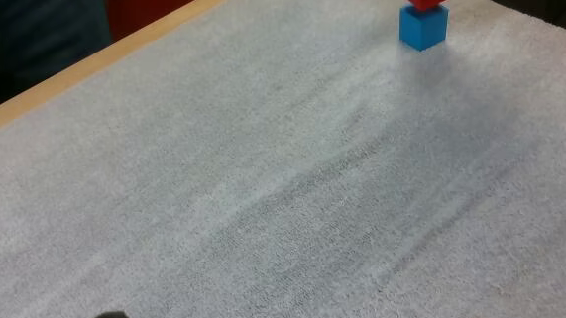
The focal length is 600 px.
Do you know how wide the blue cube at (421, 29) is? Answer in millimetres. around 53 millimetres
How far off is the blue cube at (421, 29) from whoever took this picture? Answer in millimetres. around 685 millimetres
